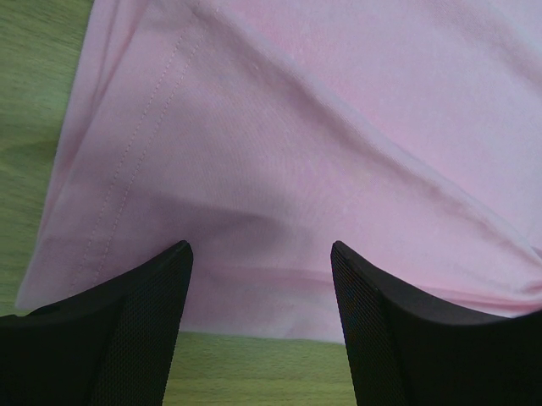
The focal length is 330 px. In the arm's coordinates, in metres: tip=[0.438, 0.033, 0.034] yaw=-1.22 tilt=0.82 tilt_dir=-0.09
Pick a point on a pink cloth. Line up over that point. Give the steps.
Pink cloth: at (260, 131)
Spot straight below the gripper: (245, 239)
Gap right in the picture ≈ 0.008 m
Gap up in the picture ≈ 0.053 m
Picture right, in the arm's axes = (cos(yaw), sin(yaw)) = (cos(-1.22), sin(-1.22)) = (0.344, -0.939)
Picture up, in the arm's axes = (-sin(yaw), cos(yaw)) = (0.939, 0.344)
Move = gap right × picture right + gap up × picture up = 0.008 × (0.344, -0.939) + 0.053 × (0.939, 0.344) = (0.053, 0.011) m
Goal = tip + move = (0.438, 0.033) + (0.053, 0.011) = (0.491, 0.044) m
Length of the move = √(0.053² + 0.011²) = 0.054 m
Lined up before the move (within 0.02 m)? 0.054 ≥ 0.02, so no
